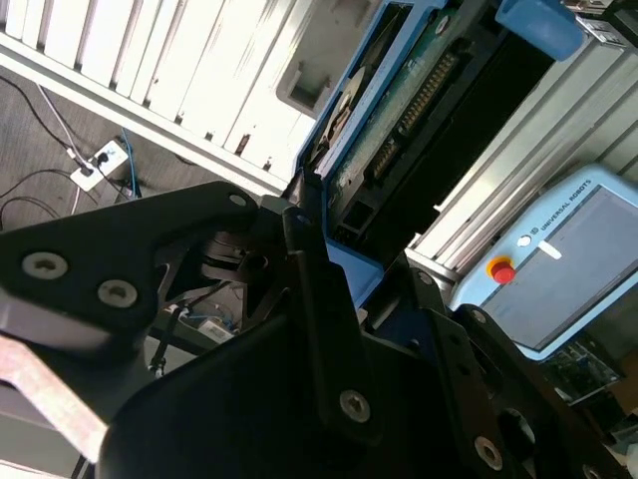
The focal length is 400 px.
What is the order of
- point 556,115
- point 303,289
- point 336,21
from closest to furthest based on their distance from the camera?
point 303,289, point 336,21, point 556,115

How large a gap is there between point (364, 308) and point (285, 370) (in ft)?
0.211

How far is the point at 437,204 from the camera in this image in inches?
4.77

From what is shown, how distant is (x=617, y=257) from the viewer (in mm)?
551

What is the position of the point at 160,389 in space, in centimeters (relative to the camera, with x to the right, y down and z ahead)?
(-2.4, 2.3, 6.0)

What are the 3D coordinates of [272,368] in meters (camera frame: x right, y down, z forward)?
(-0.008, 0.024, 0.073)

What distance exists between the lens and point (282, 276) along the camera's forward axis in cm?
9.7

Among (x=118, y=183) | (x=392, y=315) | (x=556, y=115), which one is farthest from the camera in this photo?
(x=118, y=183)

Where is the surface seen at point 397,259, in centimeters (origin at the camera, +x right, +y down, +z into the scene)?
(2.8, 0.8, 13.8)

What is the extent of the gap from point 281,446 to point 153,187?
4.981 ft

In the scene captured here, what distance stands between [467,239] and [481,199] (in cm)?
6.7

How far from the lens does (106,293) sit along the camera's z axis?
0.067 metres

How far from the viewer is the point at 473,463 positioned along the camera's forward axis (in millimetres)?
66

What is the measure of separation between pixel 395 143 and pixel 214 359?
0.266ft

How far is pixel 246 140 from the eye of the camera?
1.620 ft

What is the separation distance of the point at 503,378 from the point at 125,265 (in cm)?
9.6

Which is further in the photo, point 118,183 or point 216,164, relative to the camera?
point 118,183

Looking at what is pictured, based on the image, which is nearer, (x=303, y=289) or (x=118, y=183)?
(x=303, y=289)

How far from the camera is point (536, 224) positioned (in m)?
0.511

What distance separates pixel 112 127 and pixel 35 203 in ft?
1.554

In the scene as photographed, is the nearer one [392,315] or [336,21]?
[392,315]

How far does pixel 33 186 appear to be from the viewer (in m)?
1.446

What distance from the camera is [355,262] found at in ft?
0.416
